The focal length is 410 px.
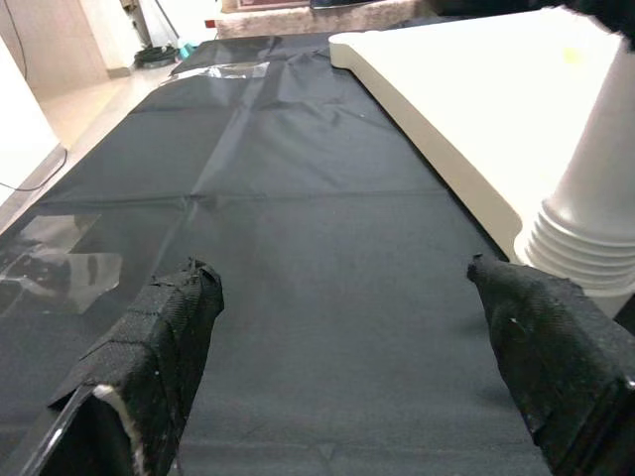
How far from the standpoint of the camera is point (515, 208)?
0.822 ft

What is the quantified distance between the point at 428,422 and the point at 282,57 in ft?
2.043

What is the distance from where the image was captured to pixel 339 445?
176 millimetres

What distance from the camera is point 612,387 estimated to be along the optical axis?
0.194 ft

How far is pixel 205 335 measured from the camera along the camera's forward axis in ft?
0.300

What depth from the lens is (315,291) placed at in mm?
250

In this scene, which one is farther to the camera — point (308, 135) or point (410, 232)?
point (308, 135)

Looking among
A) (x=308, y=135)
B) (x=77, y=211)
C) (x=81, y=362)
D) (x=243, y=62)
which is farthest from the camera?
(x=243, y=62)

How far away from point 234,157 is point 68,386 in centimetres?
35.9

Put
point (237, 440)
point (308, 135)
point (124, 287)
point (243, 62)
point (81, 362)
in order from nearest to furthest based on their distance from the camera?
point (81, 362) → point (237, 440) → point (124, 287) → point (308, 135) → point (243, 62)

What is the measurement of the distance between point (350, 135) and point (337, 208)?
0.133 meters

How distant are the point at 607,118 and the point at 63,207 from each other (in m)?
0.391

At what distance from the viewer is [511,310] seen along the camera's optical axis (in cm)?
8.5

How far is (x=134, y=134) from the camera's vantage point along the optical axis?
463 mm

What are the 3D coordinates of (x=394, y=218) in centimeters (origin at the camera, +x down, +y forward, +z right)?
(-1.5, 30.1, 5.7)

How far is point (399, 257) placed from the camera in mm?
268

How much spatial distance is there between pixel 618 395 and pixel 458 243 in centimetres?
22.1

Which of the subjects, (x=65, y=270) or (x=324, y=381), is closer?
(x=324, y=381)

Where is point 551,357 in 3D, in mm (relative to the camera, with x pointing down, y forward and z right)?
(21, 72, 42)

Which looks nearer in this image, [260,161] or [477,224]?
[477,224]

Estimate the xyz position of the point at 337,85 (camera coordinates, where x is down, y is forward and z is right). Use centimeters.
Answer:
(-20.7, 54.1, 2.6)

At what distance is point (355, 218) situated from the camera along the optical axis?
30.5 cm

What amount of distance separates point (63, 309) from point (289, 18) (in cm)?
97.2
